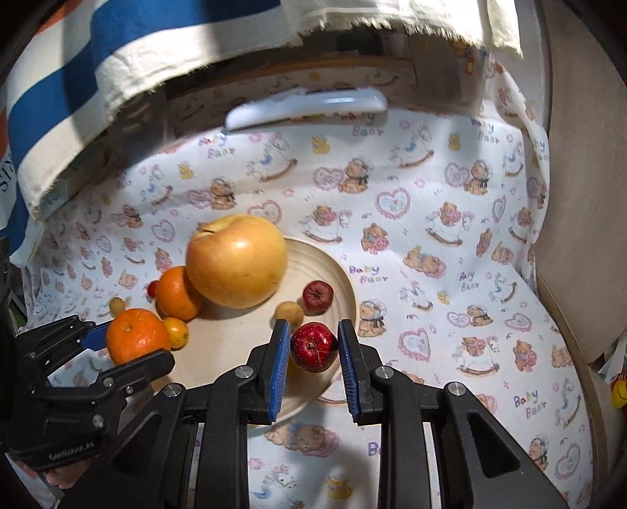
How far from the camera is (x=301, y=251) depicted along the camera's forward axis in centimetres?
23.5

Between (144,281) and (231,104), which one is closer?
(231,104)

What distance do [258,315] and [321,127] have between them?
16.9 centimetres

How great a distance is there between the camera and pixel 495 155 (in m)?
0.173

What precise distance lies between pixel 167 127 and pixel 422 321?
332 mm

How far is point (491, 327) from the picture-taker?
0.180m

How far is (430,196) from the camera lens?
0.689ft

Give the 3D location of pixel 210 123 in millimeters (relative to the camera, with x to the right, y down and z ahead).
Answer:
(-129, -176, 243)

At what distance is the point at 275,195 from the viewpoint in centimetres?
22.3

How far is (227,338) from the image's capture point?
187 millimetres

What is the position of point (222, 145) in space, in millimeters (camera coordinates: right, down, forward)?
(-81, -106, 185)

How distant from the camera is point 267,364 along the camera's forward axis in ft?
0.272

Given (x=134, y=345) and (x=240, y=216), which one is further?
(x=240, y=216)

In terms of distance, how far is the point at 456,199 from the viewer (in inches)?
7.98

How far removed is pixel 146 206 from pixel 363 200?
238 millimetres

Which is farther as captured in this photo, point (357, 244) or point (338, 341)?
point (357, 244)

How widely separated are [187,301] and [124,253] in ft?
0.595
